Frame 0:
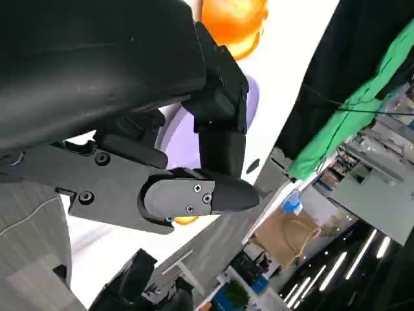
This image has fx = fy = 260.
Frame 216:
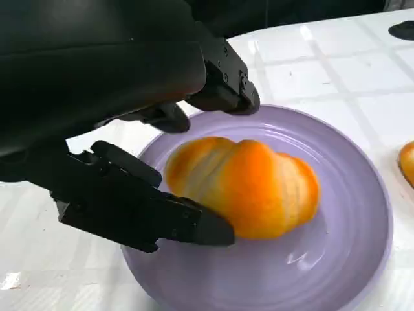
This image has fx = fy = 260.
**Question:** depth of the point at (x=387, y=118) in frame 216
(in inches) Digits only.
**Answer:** 10.2

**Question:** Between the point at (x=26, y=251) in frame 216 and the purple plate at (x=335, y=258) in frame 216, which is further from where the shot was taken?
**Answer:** point at (x=26, y=251) in frame 216

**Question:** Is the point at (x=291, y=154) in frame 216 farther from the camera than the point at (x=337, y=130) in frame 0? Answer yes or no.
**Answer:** No

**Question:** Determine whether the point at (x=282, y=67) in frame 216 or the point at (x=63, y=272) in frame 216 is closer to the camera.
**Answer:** point at (x=63, y=272) in frame 216

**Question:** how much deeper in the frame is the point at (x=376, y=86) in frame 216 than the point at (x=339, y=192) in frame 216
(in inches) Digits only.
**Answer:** 3.8

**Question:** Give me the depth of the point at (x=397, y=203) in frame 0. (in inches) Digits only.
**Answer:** 45.0

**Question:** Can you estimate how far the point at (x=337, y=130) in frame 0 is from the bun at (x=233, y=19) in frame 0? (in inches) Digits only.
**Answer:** 25.5

